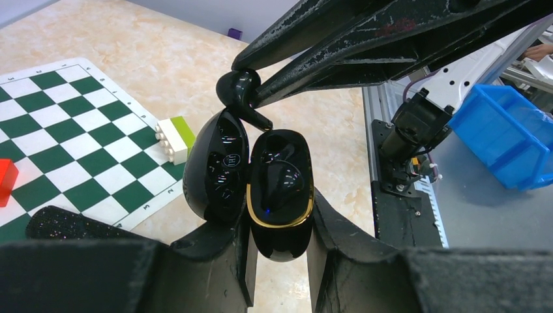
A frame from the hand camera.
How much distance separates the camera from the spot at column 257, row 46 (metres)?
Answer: about 0.105 m
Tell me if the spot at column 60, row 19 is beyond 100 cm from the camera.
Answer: no
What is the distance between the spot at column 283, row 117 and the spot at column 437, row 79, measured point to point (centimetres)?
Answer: about 27.1 cm
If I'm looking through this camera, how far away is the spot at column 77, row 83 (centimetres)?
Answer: about 46.0 cm
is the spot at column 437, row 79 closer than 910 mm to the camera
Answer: yes
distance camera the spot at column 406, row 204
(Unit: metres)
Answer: about 0.496 m
